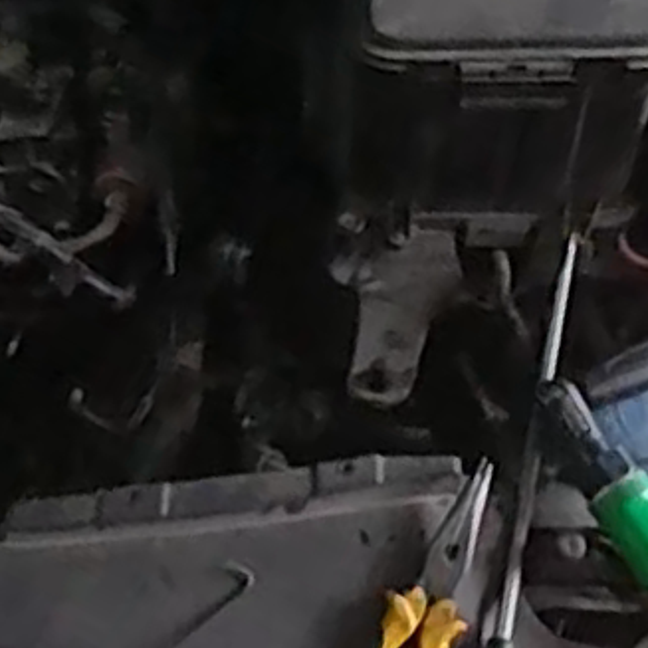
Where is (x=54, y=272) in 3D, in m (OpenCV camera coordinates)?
(-0.200, -0.038, 0.838)

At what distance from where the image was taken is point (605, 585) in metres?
0.648

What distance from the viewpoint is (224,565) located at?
61.3cm

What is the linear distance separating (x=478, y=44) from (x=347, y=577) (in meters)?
0.335

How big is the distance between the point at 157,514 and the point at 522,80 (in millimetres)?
355

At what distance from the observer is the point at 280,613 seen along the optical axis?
60.4cm

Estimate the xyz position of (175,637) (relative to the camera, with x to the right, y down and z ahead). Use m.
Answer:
(-0.080, 0.168, 0.603)

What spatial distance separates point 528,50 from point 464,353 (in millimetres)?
309

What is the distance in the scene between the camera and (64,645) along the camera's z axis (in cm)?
60.3

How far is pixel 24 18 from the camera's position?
3.085 ft

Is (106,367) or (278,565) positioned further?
(106,367)

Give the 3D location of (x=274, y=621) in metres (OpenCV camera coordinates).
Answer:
(-0.026, 0.158, 0.602)

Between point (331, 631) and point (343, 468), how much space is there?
0.292ft

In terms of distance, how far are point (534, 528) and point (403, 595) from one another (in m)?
0.098

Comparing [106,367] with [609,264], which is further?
[106,367]

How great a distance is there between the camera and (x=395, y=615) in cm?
59.1

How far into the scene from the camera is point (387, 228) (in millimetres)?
850

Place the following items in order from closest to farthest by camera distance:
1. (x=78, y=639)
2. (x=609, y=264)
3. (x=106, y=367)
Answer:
(x=78, y=639), (x=609, y=264), (x=106, y=367)

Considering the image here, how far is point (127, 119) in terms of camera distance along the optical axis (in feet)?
2.905

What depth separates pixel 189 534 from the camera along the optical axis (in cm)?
61.9

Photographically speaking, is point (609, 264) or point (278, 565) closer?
point (278, 565)

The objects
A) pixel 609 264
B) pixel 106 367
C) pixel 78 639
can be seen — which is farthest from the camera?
pixel 106 367

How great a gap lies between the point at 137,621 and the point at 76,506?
7.2 cm
